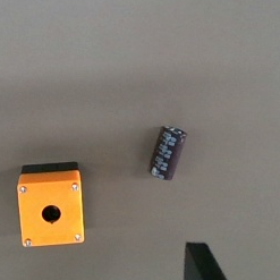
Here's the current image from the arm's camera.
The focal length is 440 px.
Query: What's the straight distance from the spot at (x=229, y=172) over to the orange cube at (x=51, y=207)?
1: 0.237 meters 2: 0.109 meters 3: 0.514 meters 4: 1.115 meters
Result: 1: 0.237 meters
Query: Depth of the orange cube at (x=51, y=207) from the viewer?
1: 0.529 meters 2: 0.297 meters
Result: 1: 0.529 meters
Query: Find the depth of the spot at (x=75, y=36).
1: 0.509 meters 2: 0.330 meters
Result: 1: 0.509 meters
